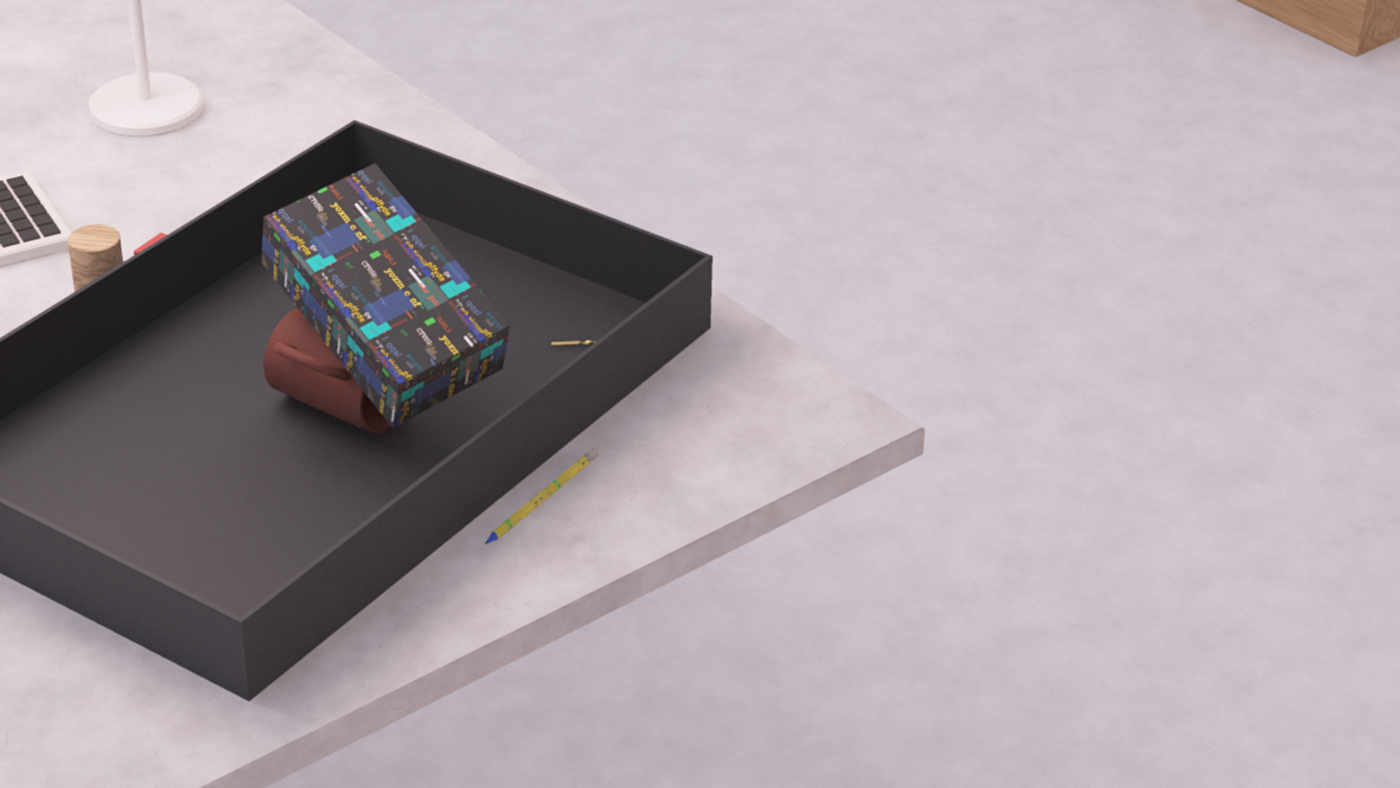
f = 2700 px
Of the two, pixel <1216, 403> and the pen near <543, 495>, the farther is pixel <1216, 403>.
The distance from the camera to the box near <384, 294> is 2.1 m.
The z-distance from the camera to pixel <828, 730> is 2.9 m.
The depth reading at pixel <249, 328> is 2.3 m.
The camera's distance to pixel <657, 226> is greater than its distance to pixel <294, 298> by 1.5 m.
